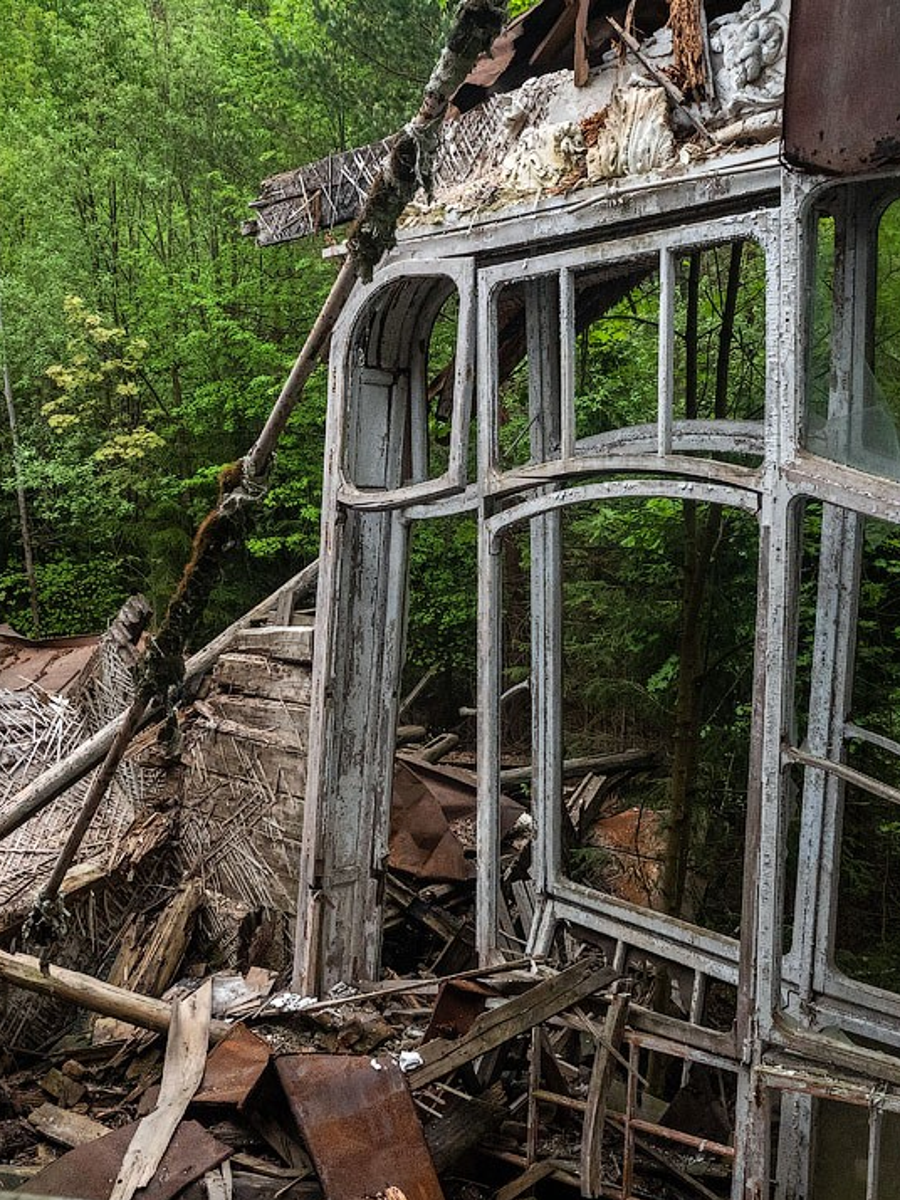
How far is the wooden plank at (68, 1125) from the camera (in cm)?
451.4
